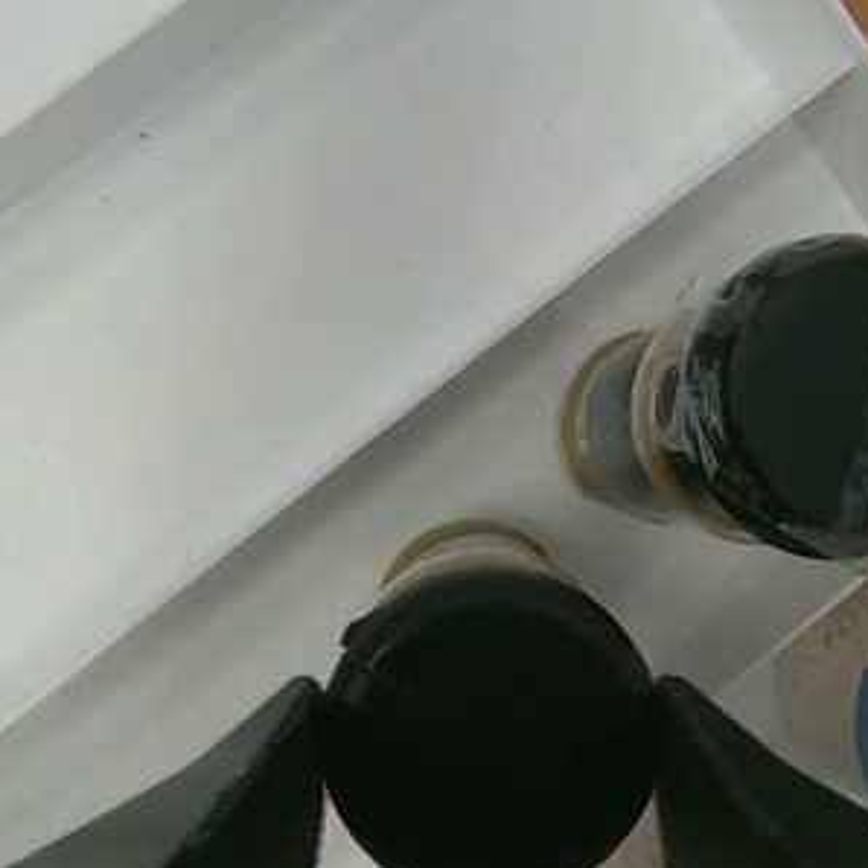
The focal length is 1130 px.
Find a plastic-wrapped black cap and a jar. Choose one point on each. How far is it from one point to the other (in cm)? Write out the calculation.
Plastic-wrapped black cap: pixel (490, 723), depth ≈ 13.2 cm
Jar: pixel (819, 403), depth ≈ 14.0 cm
Gap in the image plane ≈ 5.6 cm
Depth gap = 14.0 - 13.2 = 0.8 cm
Distance = √(gap in the image plane² + depth gap²) = √(5.6² + 0.8²) = 5.7 cm
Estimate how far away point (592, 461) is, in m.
0.215
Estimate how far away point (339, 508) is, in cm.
23.8
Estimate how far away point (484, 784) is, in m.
0.133
